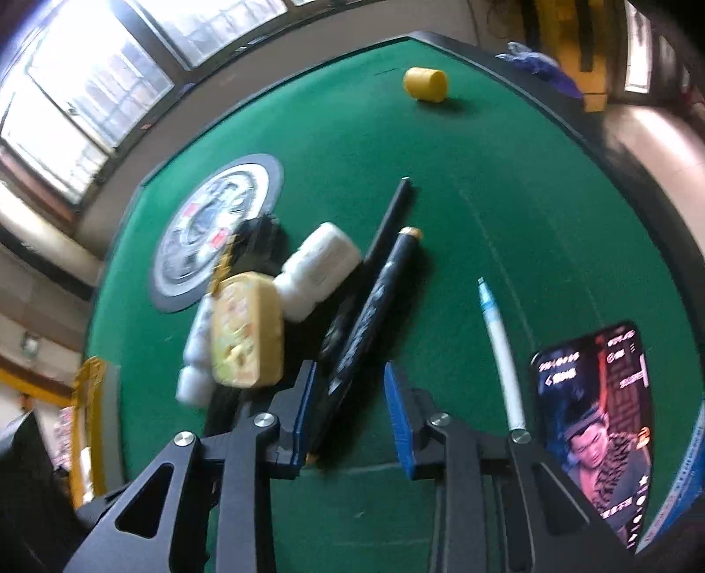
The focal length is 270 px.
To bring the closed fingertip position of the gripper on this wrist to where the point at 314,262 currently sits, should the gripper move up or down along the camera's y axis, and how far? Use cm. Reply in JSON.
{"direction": "up", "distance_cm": 5.5}

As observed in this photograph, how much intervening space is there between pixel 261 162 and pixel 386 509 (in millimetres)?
357

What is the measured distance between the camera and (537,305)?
127mm

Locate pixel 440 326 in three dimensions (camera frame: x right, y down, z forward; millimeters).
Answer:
(48, 16, 142)

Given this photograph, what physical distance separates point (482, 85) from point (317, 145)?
0.689ft

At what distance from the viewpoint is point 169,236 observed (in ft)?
1.056

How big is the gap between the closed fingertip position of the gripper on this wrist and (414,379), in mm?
33

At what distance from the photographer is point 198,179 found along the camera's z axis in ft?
1.206

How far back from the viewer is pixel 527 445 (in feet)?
0.200

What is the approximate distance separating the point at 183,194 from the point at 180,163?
209 mm

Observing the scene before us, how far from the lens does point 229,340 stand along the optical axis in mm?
139

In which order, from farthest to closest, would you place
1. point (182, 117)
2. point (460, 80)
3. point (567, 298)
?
point (182, 117), point (460, 80), point (567, 298)

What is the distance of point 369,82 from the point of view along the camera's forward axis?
303mm

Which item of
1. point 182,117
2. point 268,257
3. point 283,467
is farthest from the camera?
point 182,117

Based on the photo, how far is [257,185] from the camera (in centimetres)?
27.2

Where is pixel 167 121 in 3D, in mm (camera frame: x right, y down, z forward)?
(-910, -858, 898)

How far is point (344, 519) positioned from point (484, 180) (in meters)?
0.233

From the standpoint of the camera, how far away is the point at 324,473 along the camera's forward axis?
0.426ft

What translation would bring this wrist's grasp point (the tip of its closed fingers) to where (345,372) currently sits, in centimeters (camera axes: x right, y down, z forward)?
(-0.4, 0.4, 1.1)

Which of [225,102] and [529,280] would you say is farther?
[225,102]

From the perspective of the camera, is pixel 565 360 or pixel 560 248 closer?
pixel 565 360

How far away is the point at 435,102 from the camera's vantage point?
226 millimetres

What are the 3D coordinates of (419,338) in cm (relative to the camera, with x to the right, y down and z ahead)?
(3.6, 2.3, 14.3)

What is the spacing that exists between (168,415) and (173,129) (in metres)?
1.401

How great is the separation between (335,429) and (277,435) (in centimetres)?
7.2

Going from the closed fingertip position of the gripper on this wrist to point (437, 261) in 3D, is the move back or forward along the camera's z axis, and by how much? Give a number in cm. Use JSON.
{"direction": "forward", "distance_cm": 2.7}

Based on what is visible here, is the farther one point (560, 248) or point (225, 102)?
point (225, 102)
